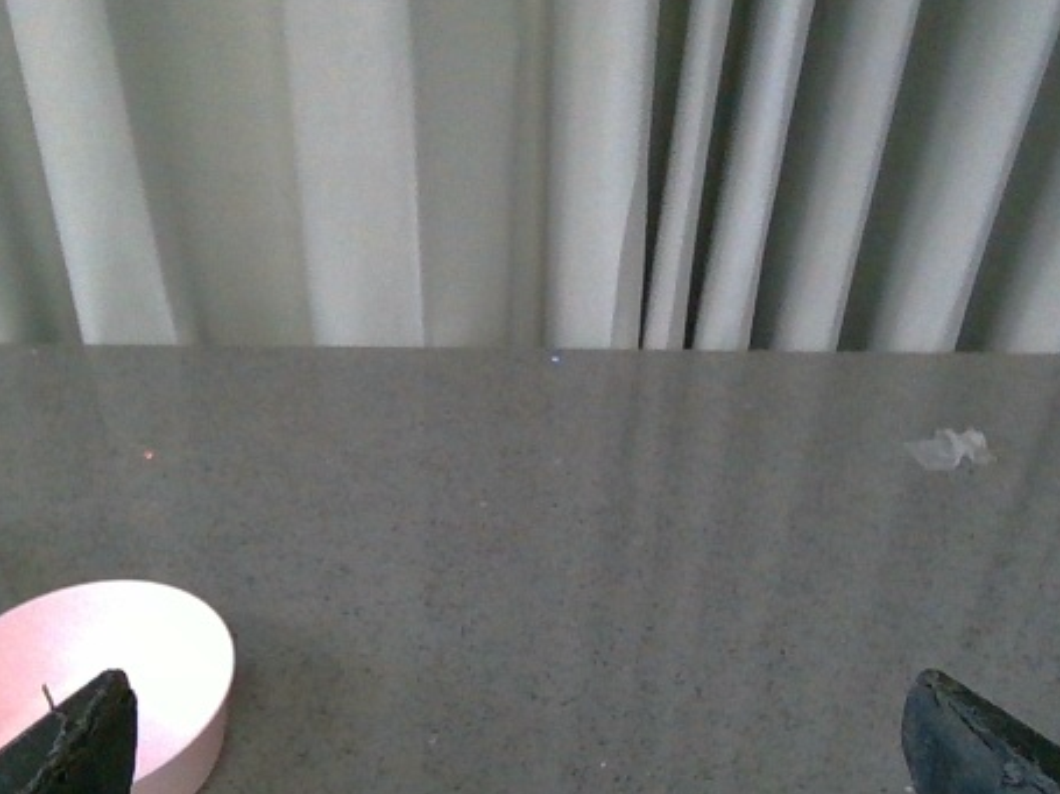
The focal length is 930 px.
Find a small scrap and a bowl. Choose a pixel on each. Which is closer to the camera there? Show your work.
Small scrap: at (949, 450), depth ≈ 58.9 cm
Bowl: at (175, 657), depth ≈ 40.7 cm
Compare the depths: 40.7 < 58.9
Closer to the camera: bowl
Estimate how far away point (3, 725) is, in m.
0.388
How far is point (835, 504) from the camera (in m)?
0.538
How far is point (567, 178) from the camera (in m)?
0.639
